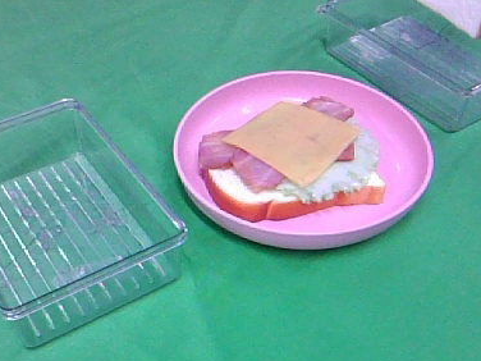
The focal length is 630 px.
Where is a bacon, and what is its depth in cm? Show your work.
Location: (214, 151)
Opposite edges: (198, 150), (233, 150)
Apparent size = 233 - 198 = 35 px
Real size ≈ 2.9 cm
Distance from the camera = focal length · real size / apparent size = 630 · 2.9 / 35 = 52.2 cm
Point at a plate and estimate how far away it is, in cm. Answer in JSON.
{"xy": [234, 103], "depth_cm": 57.7}
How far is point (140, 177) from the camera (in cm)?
47.2
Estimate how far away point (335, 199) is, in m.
0.498
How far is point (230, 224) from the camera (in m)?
0.479
